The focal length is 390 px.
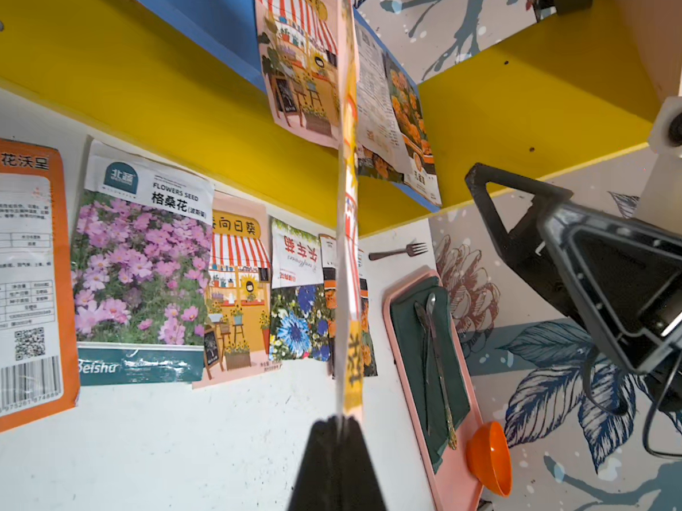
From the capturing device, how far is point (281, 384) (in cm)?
41.6

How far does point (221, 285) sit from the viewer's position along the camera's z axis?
14.77 inches

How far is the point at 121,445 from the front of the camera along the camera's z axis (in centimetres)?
27.9

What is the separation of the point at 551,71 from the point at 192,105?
432 millimetres

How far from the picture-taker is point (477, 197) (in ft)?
0.889

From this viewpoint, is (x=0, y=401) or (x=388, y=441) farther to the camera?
(x=388, y=441)

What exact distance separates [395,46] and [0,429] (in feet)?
2.427

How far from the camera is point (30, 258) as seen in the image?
25.0 centimetres

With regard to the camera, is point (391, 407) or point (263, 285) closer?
point (263, 285)

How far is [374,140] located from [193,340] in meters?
0.238

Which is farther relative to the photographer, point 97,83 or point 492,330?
point 492,330

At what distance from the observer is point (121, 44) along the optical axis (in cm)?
32.4

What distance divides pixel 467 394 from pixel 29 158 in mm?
798

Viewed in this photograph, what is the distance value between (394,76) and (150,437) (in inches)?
17.24

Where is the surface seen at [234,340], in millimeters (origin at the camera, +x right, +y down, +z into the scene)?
(-102, 74, 376)

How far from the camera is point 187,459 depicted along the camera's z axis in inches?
12.51

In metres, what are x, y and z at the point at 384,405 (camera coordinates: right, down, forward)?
(0.061, 0.195, 0.570)

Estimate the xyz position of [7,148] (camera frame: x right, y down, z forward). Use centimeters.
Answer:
(-22.3, -6.7, 25.0)

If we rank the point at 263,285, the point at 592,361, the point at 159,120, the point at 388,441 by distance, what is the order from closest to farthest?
the point at 159,120 → the point at 263,285 → the point at 388,441 → the point at 592,361

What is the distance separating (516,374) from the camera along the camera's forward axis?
0.830 m

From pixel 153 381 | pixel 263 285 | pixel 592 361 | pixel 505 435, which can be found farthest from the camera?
pixel 505 435

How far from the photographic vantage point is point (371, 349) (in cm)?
57.0

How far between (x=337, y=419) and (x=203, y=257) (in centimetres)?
28.9
